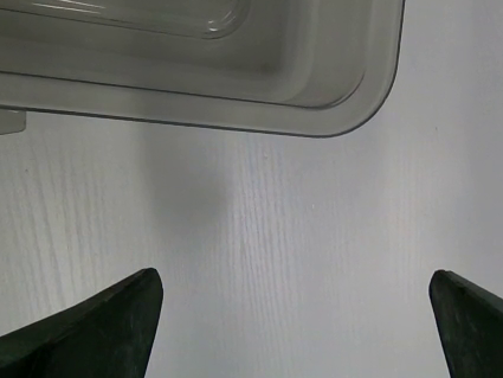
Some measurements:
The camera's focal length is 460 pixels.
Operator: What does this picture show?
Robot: A grey see-through plastic container sits at the top of a pale surface with a faint wood grain, and two dark gripper fingers reach in from the bottom corners.
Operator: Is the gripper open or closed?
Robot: The gripper is open.
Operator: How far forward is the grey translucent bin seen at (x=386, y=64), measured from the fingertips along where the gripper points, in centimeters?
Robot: 12.6 cm more.
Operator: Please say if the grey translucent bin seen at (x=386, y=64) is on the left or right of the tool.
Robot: Right, I think.
